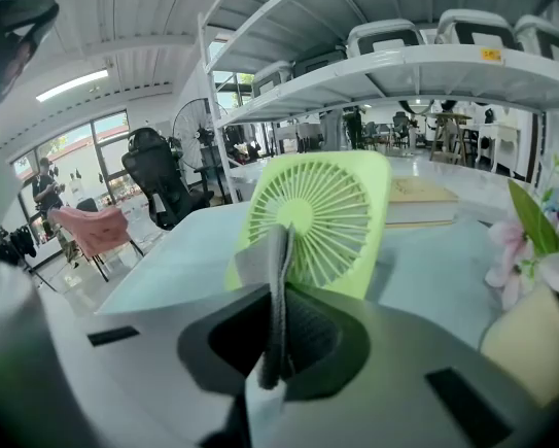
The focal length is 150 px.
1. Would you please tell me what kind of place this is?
A large indoor workspace
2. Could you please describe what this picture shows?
A gripper holds a piece of grey fabric in front of a light green fan on a table, with a book, flowers, shelving and chairs around it in a large bright room.
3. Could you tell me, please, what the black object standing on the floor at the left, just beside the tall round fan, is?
It is a black office chair.
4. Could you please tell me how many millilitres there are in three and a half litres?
There are 3,500 millilitres in three and a half litres.
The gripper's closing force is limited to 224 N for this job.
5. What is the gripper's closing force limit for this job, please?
The closing force limit is 224 N.
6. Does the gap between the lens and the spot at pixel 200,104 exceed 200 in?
no
